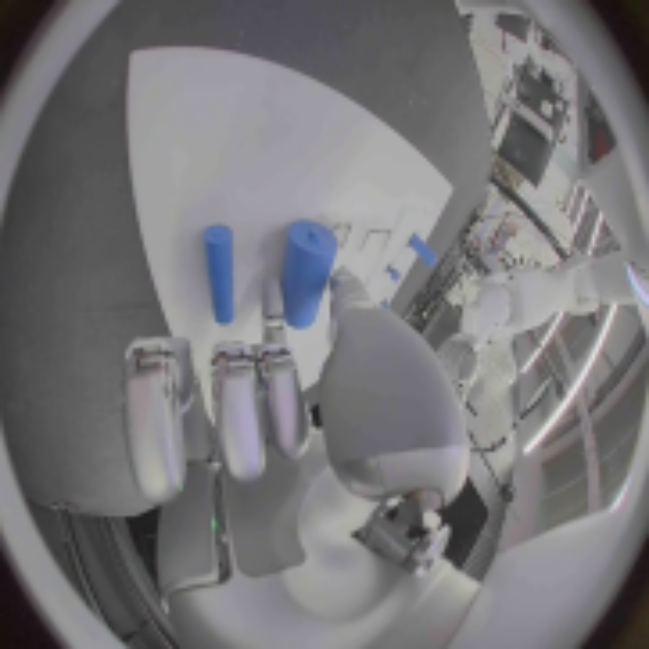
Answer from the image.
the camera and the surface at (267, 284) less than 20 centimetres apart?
yes
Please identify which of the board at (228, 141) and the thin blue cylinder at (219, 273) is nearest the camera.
the board
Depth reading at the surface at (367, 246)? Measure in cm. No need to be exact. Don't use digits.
nineteen centimetres
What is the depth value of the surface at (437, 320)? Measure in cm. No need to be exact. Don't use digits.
ninety-two centimetres
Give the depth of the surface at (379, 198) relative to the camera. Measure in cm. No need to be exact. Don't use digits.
fifteen centimetres
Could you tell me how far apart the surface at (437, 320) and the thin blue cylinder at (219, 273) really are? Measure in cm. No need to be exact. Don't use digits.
one hundred six centimetres
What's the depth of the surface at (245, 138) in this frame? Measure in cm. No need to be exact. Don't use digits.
seven centimetres
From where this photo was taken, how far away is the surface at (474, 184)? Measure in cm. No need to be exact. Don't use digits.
thirty-three centimetres
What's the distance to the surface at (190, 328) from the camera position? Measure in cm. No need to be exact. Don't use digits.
eleven centimetres
